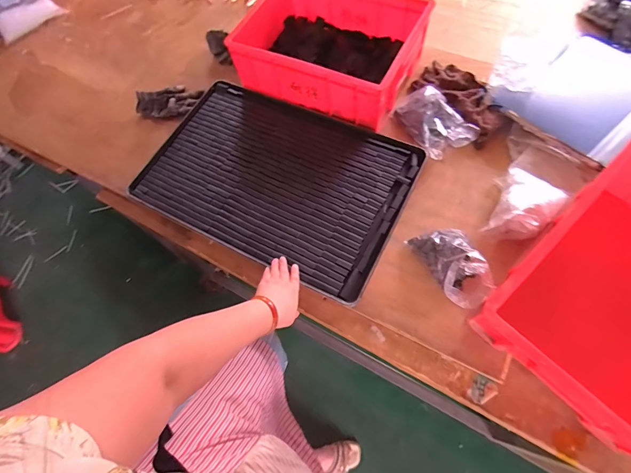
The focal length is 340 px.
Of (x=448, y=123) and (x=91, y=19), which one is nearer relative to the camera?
(x=448, y=123)

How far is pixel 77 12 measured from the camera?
112.7 cm

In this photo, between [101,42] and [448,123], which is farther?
[101,42]

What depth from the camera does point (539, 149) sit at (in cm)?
70.6

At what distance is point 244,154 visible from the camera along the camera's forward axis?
80.8 cm

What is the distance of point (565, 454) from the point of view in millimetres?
541

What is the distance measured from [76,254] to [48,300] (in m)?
0.23

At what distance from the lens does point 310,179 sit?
762 mm

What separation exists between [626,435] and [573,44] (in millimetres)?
869

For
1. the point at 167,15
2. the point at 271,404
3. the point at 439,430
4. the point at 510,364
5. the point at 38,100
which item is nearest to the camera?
the point at 510,364

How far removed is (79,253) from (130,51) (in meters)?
1.04

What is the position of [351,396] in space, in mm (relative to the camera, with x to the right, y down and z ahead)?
(134, 596, 1263)

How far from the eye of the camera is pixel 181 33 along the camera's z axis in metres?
1.03

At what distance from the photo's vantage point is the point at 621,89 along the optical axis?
0.72 metres

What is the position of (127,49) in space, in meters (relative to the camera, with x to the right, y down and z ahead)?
(-0.573, -0.569, 1.035)

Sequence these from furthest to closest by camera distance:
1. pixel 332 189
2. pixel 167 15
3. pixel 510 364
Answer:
pixel 167 15 > pixel 332 189 > pixel 510 364

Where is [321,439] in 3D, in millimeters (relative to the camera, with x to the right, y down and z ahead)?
(22, 737, 1238)

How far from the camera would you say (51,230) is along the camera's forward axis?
172.1 cm

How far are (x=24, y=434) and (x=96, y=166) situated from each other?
85.6 cm

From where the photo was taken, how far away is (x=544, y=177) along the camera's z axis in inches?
26.96

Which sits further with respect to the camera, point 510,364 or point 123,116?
point 123,116

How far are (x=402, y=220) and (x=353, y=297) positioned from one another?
18.9 centimetres

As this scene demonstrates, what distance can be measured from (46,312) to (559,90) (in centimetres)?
204.1
